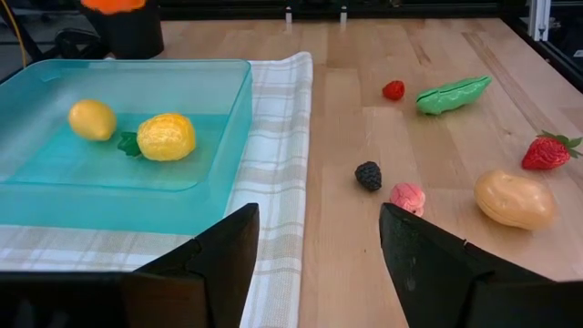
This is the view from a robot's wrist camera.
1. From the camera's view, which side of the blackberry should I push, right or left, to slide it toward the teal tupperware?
right
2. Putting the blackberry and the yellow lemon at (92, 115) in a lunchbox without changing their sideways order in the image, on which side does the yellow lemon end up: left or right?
left
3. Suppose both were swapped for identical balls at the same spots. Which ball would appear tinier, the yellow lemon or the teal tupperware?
the yellow lemon
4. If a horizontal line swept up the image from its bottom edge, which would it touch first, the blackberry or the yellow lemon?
the blackberry
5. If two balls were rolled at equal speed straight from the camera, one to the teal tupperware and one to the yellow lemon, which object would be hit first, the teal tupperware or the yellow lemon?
the teal tupperware
